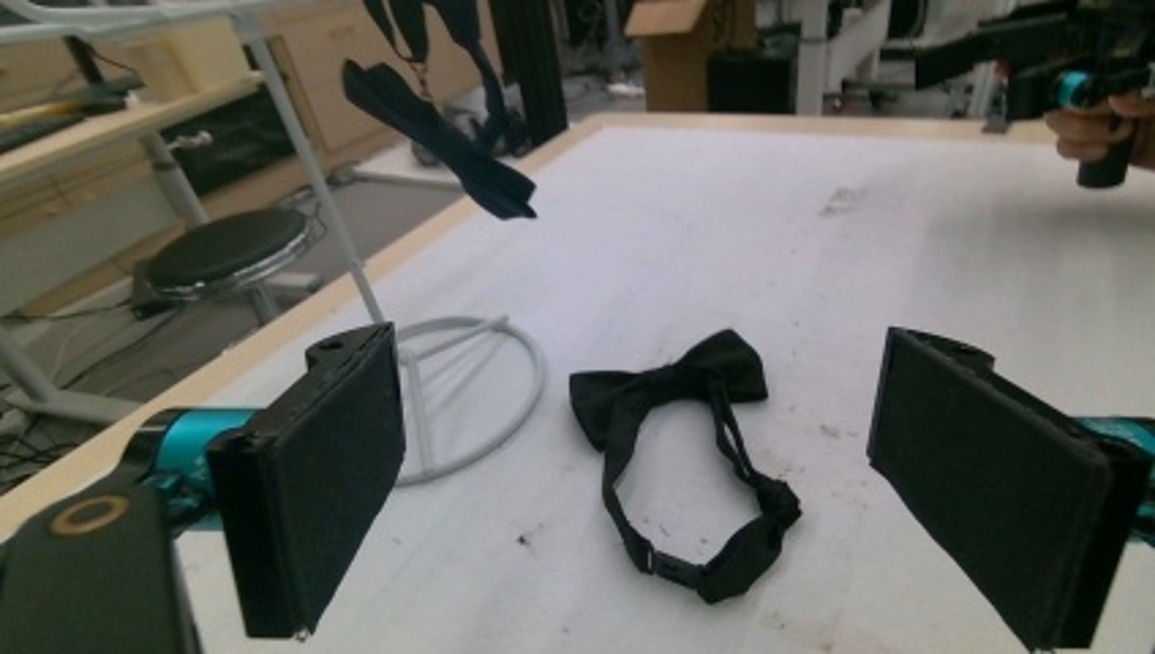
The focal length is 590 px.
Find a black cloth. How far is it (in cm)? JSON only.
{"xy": [715, 374], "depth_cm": 29.3}
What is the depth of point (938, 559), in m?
0.215
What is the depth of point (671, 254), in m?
0.422
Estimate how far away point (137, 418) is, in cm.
39.6
